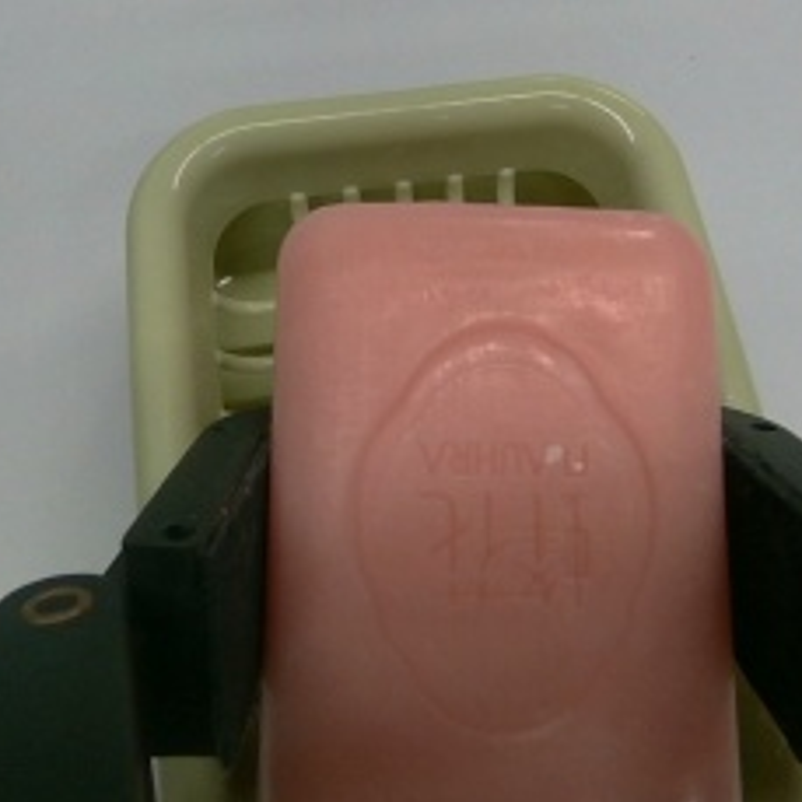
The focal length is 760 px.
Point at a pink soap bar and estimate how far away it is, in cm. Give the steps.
Pixel: (495, 677)
Edges: (274, 520), (723, 520)
Span in the image = 723 − 274 = 449 px
Actual span ≈ 4.8 cm
Depth = focal length × actual span / span in the image = 760 × 4.8 / 449 = 8.1 cm
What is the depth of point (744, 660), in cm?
8.2
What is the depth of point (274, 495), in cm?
8.2
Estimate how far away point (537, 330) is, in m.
0.081
